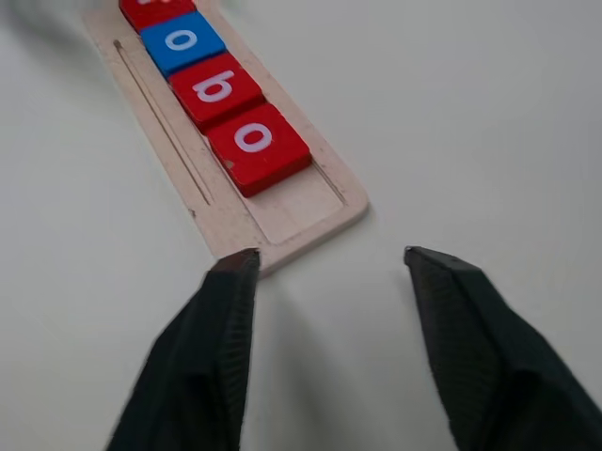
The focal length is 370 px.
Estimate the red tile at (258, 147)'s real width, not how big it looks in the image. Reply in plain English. A grasp on the red tile at (258, 147) requires a jaw opening of about 3 cm.
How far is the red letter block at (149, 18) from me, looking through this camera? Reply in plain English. The distance from the camera to the red letter block at (149, 18) is 17 cm.
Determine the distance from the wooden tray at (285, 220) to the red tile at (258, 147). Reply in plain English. Going straight from the wooden tray at (285, 220) to the red tile at (258, 147) covers 3 cm.
